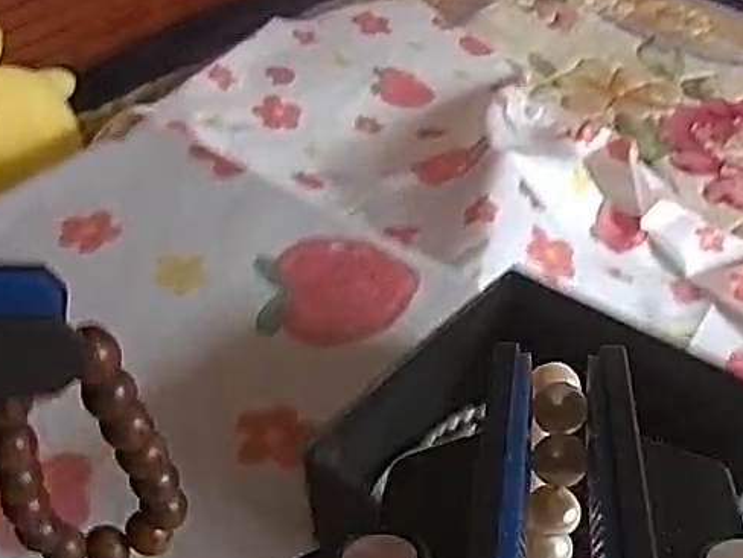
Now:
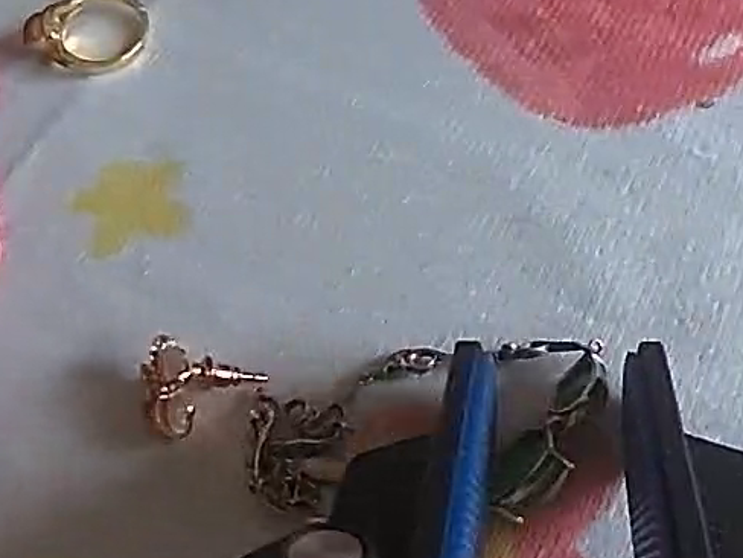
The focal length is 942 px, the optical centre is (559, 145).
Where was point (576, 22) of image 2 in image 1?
out of view
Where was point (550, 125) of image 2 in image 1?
out of view
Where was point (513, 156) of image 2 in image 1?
out of view
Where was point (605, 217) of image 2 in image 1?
out of view
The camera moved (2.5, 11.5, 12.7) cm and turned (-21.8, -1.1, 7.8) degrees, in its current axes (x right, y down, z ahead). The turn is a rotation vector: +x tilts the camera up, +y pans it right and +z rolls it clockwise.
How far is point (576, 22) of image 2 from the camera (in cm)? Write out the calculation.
In image 1: out of view, so can't triangulate
Depth ~ 17.5 cm
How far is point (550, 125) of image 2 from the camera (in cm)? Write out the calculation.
In image 1: out of view, so can't triangulate
Depth ~ 16.0 cm
